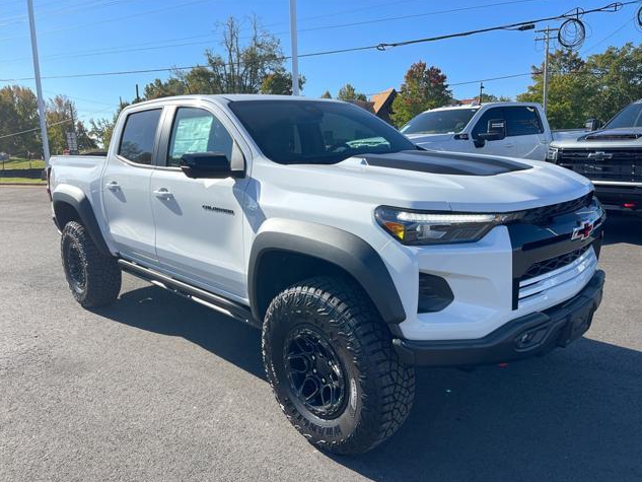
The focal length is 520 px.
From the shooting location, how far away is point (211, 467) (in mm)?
2686

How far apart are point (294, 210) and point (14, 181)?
30.1 m

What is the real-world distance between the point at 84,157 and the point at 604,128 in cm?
745

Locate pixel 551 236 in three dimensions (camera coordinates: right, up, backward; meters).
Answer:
(1.10, 0.02, -2.50)

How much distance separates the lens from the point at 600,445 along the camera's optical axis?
2747mm

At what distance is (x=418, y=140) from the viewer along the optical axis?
929 centimetres

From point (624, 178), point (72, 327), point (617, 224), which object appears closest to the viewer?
point (72, 327)

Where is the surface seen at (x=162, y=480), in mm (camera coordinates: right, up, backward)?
(-785, -1187, -2593)

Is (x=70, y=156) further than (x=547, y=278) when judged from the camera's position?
Yes

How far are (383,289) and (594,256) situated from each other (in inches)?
59.4

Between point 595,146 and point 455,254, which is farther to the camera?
point 595,146

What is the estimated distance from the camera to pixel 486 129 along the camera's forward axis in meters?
9.52

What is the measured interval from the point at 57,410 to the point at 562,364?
11.1 feet

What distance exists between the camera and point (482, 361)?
2.35 meters

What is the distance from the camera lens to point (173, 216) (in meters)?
3.71

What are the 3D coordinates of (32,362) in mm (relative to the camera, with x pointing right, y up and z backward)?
(-2220, -938, -4030)

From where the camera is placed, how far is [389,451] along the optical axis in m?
2.79

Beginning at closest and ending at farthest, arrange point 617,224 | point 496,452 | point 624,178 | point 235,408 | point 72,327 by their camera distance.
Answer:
point 496,452 → point 235,408 → point 72,327 → point 624,178 → point 617,224

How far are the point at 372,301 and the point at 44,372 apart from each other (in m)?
2.73

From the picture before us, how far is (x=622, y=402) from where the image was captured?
3168 mm

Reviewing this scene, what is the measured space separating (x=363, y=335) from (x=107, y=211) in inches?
120

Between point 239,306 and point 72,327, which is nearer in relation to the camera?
point 239,306

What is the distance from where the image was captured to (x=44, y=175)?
7.06m
